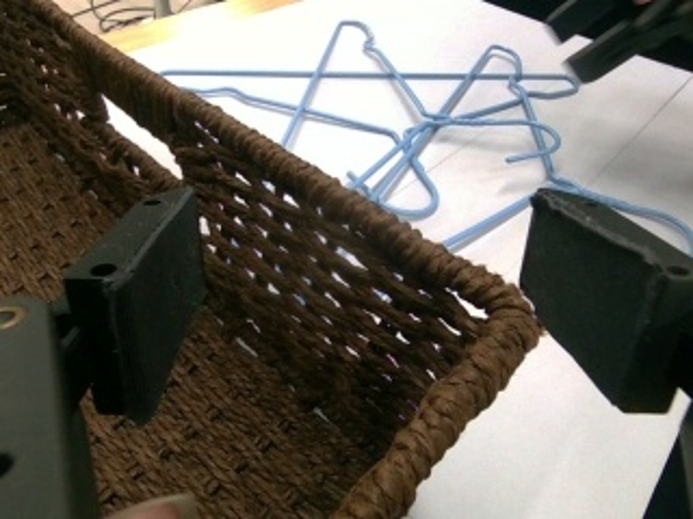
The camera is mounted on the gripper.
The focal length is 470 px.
> Depth-wise, the surface at (652, 85) or the surface at (135, 193): which comes first? Answer in a sentence.
It looks like the surface at (135, 193) is nearer.
> Which sits in front relative to the camera, the surface at (29, 347) or the surface at (445, 104)? Tell me briefly.
Closer: the surface at (29, 347)
> What's the depth to the surface at (635, 349)? Tell me briefly.
8.0 cm.
> the depth at the surface at (282, 407)? Tell me briefly.
Looks like 21.0 cm.
